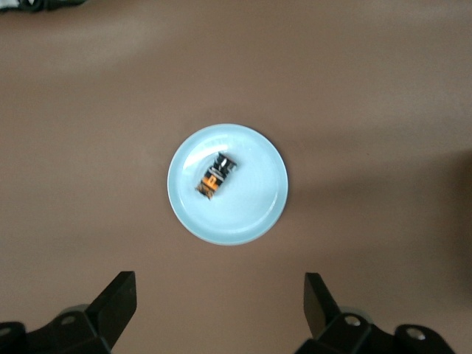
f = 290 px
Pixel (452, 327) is 0.0 cm above the table.
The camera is 45.3 cm above the table.
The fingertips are 29.8 cm off the table.
